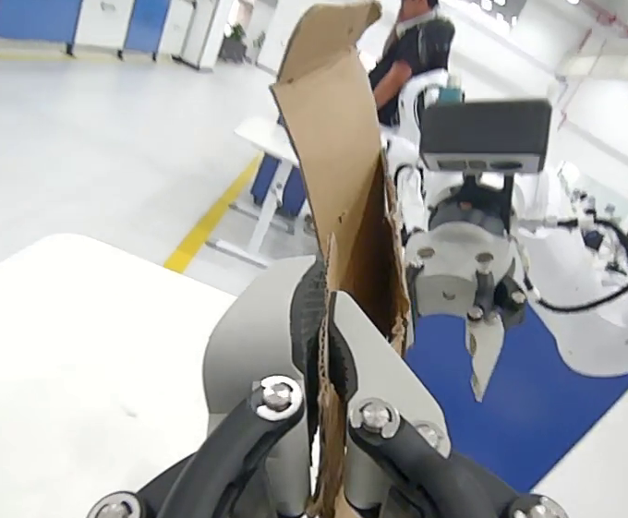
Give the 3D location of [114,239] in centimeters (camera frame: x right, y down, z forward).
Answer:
(-92.9, -9.0, 208.9)

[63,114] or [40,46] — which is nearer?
[63,114]

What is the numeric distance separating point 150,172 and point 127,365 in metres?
2.789

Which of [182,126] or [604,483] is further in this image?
[182,126]

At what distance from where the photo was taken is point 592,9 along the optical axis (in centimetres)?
654.5

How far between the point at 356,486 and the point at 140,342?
19.53 inches

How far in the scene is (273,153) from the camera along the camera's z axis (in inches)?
85.86

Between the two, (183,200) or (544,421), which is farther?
(183,200)

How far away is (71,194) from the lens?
2297 millimetres

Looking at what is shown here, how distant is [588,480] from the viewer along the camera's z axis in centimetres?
209.1

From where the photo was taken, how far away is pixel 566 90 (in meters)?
6.810

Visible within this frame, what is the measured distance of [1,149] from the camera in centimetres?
239.9

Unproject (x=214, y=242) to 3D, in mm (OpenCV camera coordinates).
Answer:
(-551, -90, 2496)

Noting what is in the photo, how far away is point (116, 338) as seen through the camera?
51.5 cm

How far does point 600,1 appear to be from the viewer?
641.8 cm

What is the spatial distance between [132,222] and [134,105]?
2.387 metres

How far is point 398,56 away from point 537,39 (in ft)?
19.042
